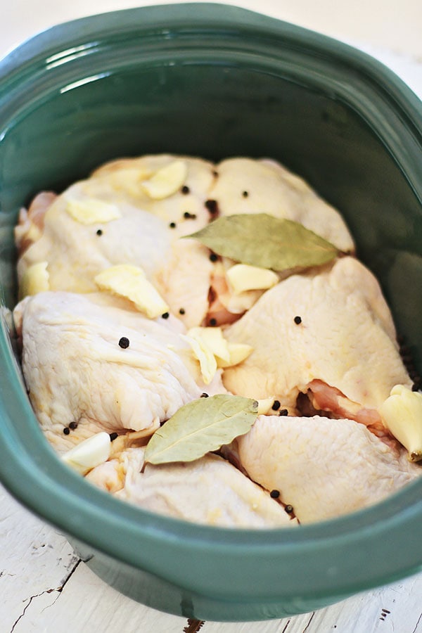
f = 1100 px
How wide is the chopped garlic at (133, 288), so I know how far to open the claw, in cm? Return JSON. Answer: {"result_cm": 1.5}
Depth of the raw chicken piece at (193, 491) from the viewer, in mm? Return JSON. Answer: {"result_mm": 458}
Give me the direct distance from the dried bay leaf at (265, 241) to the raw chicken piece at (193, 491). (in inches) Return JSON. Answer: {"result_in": 5.8}
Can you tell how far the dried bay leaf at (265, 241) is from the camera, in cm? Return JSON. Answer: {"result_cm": 54.8}
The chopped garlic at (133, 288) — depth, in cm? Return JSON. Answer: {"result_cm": 52.2}
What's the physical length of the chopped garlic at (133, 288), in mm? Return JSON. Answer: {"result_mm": 36}
